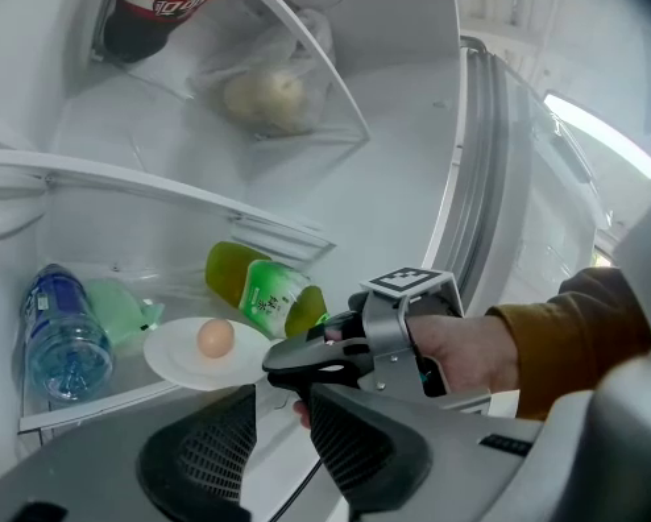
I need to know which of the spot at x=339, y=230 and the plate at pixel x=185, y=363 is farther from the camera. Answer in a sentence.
That would be the spot at x=339, y=230.
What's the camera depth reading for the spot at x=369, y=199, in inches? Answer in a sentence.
It's about 13.5 inches away.
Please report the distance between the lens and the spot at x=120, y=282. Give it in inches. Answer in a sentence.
Its depth is about 9.7 inches.
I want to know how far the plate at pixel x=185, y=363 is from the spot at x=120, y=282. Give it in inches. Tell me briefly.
Looks like 10.2 inches.
